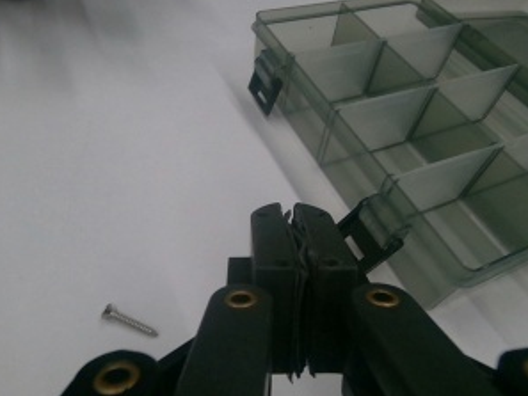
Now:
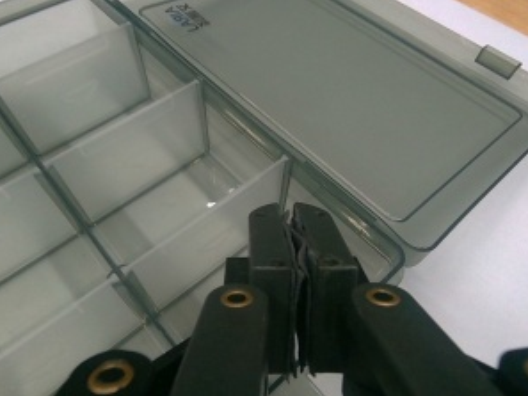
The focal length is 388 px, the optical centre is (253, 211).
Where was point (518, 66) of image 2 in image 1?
out of view
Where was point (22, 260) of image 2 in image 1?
[375, 144]
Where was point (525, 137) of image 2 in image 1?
out of view
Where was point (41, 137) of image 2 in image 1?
[378, 81]
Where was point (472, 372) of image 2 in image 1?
on the gripper
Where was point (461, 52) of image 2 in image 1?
out of view
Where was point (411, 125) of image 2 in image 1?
out of view
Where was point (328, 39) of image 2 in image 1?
out of view
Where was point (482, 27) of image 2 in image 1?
out of view
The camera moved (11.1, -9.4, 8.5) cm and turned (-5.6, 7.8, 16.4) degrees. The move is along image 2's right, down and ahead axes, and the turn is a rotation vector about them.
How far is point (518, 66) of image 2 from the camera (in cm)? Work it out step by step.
In image 1: out of view, so can't triangulate
Estimated depth ≈ 19.6 cm
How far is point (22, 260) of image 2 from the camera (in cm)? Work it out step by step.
In image 1: (375, 144)
Lens distortion: small
Corrected for the turn = (375, 144) rotated by (5.6, -7.8, -16.4) degrees = (293, 83)
Shift in x = 293 − 22 = 271 px
Pixels from centre = 293 − 253 = 40 px
Depth = (focal length × move right − pixels from centre × move ahead) ÷ shift = (388 × 11.1 − 40 × 8.5) ÷ 271 = (4306.8 − 340) ÷ 271 = 3966.8 ÷ 271 = 14.6 cm
